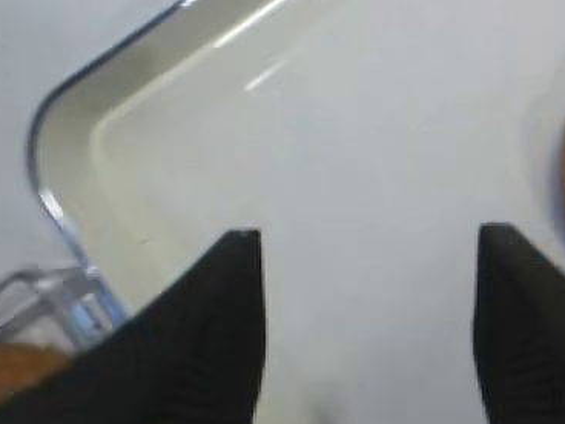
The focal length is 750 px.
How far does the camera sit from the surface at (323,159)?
0.273m

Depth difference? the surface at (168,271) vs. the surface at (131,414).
0.215m

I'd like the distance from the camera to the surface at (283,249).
0.279m

